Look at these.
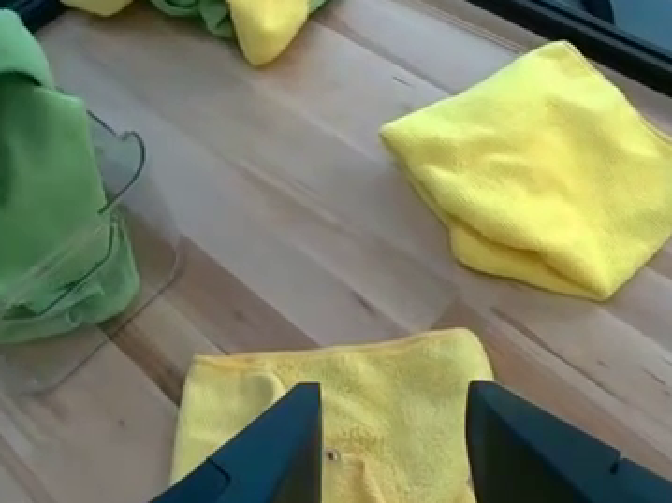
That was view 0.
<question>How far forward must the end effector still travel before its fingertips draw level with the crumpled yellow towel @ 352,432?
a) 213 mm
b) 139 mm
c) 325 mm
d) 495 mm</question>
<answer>a</answer>
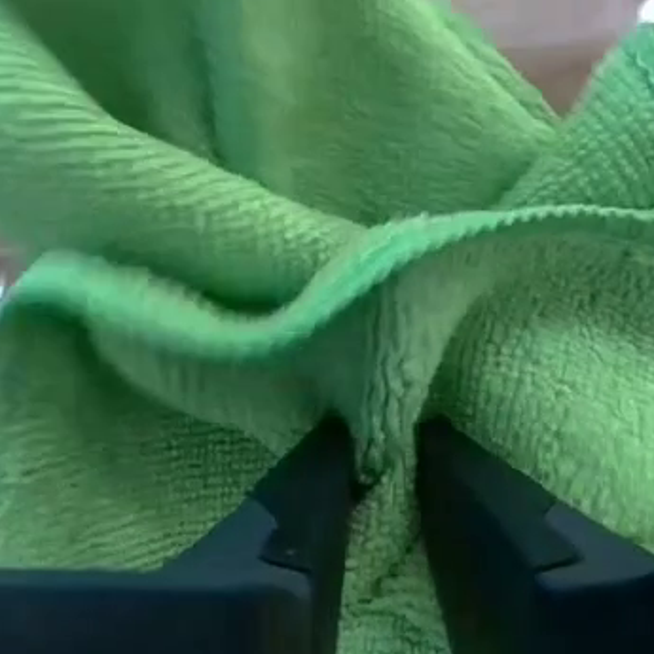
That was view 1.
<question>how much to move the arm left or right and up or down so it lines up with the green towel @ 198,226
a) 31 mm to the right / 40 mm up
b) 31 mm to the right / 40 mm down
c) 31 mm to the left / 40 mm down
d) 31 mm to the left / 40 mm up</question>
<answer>d</answer>
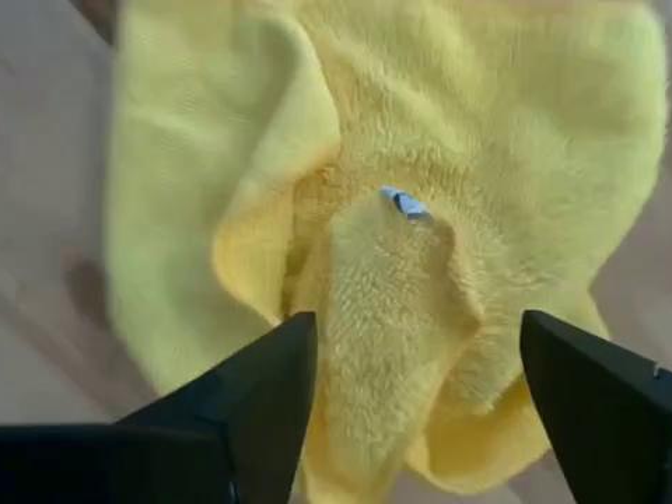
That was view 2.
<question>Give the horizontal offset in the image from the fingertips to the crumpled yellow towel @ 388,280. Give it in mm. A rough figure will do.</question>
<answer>9 mm to the left</answer>
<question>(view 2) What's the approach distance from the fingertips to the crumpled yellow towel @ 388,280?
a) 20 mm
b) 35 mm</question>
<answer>b</answer>
